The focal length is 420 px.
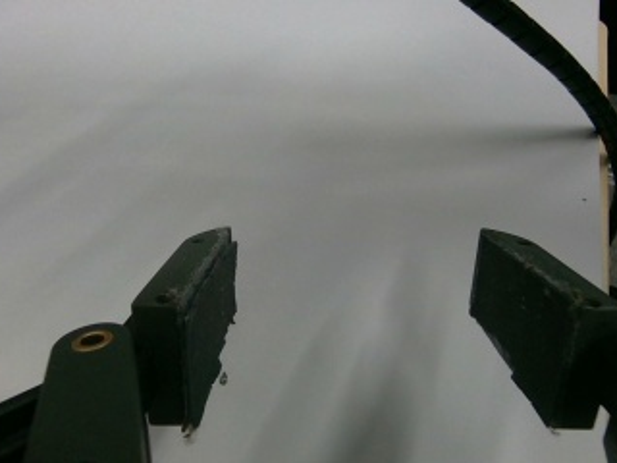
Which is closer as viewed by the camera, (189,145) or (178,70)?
(189,145)

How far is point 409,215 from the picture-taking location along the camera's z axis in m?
0.182

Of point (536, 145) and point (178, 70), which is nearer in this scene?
point (536, 145)

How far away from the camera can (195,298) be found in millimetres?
74

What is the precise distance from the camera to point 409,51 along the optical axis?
278mm

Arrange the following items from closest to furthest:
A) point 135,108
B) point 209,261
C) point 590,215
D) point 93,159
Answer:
point 209,261 < point 590,215 < point 93,159 < point 135,108

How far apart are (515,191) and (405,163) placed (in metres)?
0.052

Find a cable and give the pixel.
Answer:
(585, 87)

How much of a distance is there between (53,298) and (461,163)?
18.6 cm

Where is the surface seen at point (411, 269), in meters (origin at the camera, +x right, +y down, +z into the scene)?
(0.041, 0.015, 0.164)

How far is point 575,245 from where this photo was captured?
170 mm

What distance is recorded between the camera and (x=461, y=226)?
0.178 m

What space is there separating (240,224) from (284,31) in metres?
0.180

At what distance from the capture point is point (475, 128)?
0.730ft

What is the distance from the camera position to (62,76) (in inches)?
10.05

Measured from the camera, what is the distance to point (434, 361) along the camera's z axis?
13.9 centimetres

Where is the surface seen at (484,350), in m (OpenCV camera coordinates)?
(0.061, 0.041, 0.142)

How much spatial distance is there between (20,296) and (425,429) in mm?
149
